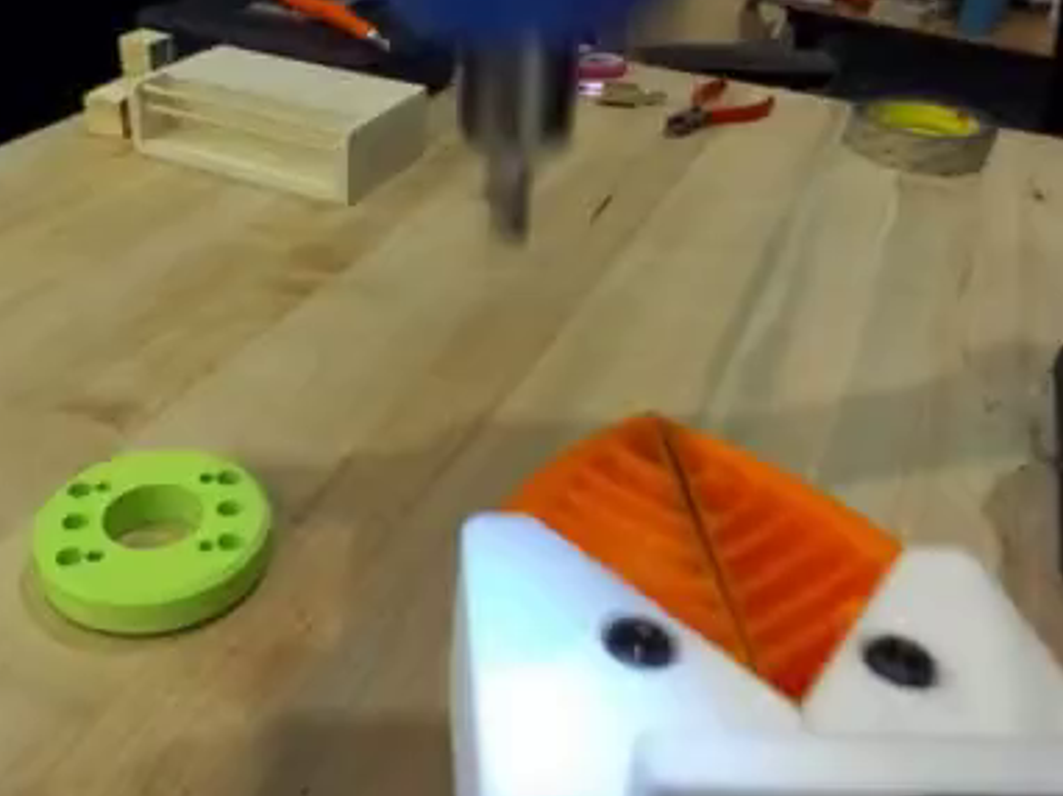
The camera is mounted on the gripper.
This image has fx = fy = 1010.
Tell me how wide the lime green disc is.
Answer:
0.085 metres wide.
